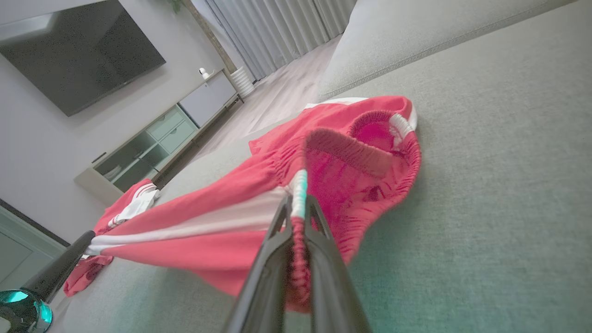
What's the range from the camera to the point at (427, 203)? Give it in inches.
Depth: 6.3 in.
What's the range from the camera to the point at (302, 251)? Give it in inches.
Depth: 3.0 in.
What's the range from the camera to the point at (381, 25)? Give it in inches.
Depth: 26.3 in.
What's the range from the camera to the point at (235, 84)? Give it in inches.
Depth: 119.5 in.
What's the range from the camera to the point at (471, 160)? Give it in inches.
Depth: 6.4 in.
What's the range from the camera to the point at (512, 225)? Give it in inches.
Depth: 4.9 in.
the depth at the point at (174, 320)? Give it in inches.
It's about 8.9 in away.
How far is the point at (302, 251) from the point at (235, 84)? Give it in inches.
132.3 in
